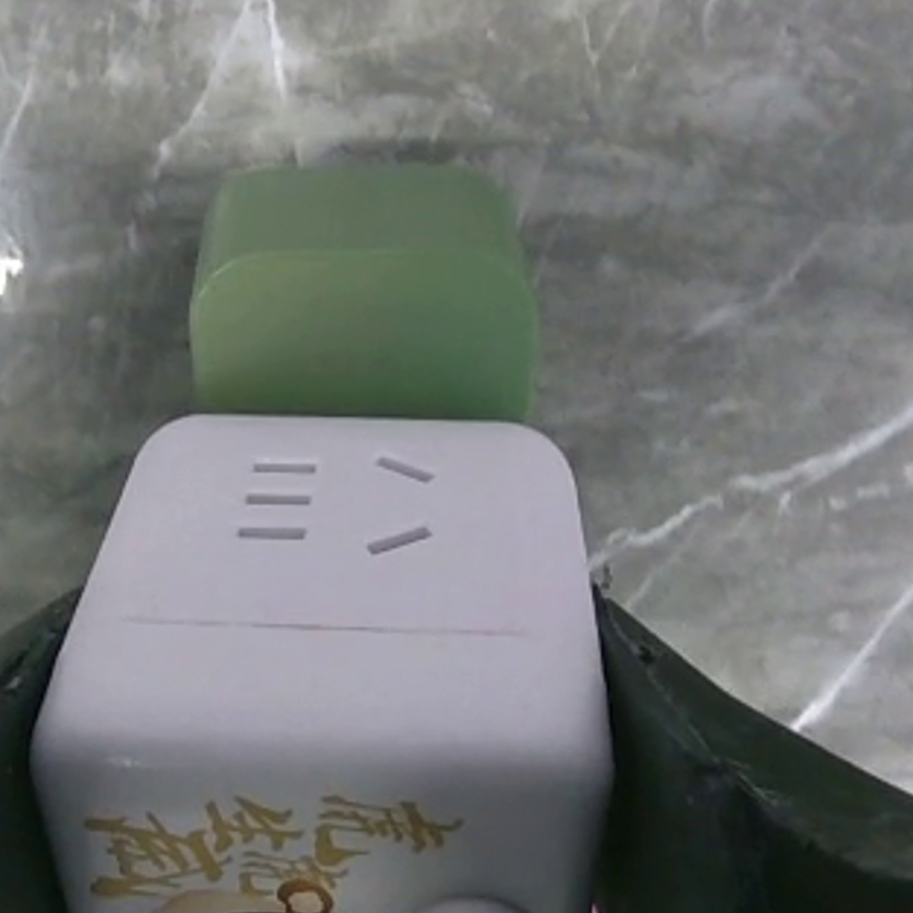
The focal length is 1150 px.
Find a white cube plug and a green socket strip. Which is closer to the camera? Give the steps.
White cube plug: pixel (328, 716), depth ≈ 11.2 cm
Green socket strip: pixel (360, 284), depth ≈ 15.2 cm
Depths: 11.2 < 15.2
Closer to the camera: white cube plug
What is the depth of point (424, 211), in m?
0.159
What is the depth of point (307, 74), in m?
0.182
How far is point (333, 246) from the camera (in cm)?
15.2
